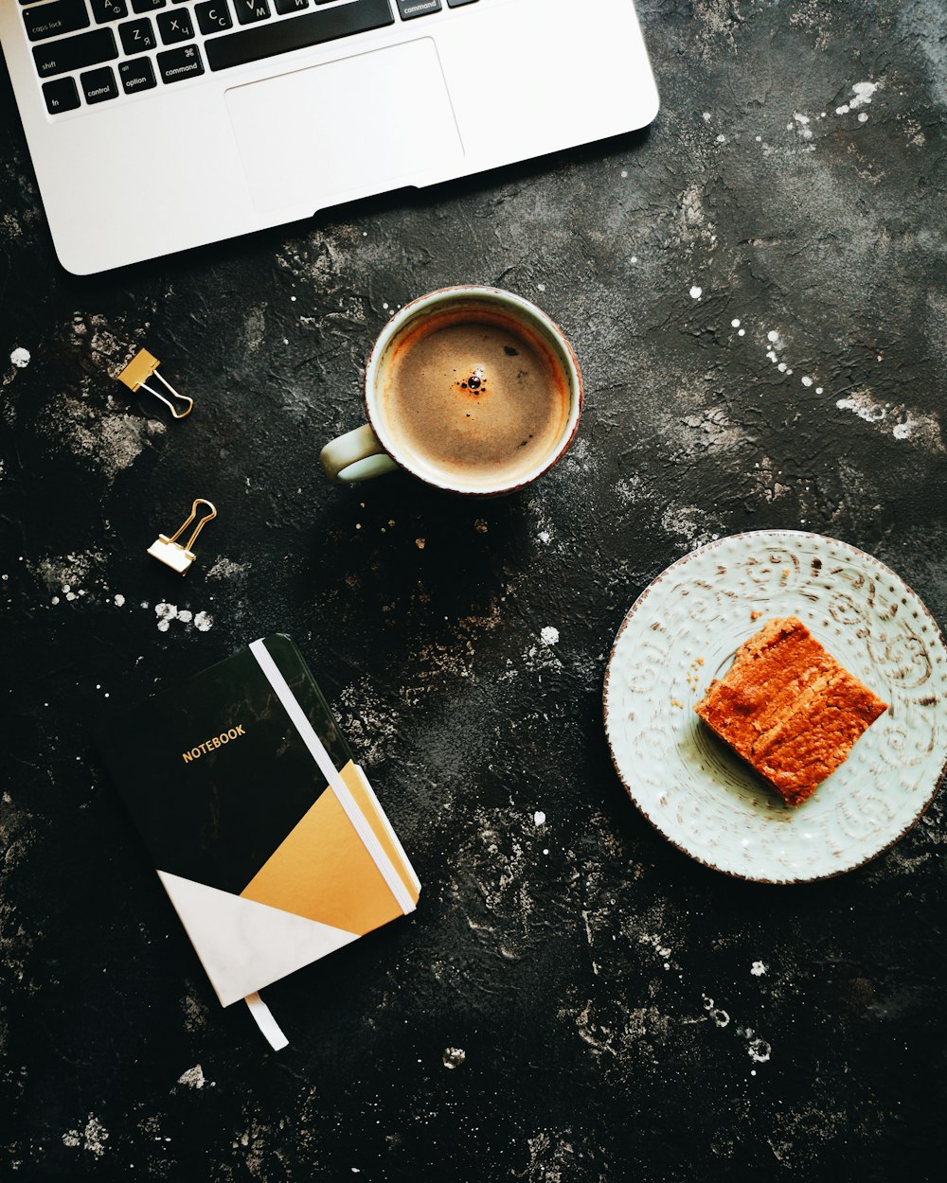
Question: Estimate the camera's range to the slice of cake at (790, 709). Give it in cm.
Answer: 47.5

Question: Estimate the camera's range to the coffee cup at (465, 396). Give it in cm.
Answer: 46.3

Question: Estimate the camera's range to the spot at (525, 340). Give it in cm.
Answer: 46.3

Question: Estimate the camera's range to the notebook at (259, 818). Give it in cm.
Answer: 49.2

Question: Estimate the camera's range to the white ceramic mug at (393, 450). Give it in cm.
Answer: 44.3

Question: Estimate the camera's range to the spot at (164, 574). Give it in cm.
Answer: 50.7

